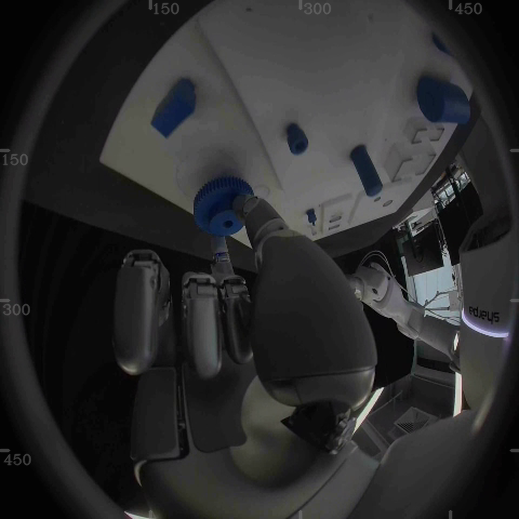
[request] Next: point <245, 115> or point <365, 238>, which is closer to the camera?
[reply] Point <245, 115>.
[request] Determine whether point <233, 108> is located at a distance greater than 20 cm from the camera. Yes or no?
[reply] No.
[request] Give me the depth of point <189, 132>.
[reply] 8 cm.
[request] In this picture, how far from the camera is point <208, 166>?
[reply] 12 cm.
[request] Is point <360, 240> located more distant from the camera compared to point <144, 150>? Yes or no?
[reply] Yes.
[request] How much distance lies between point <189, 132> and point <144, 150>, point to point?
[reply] 4 cm.
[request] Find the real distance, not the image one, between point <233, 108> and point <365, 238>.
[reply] 58 cm.
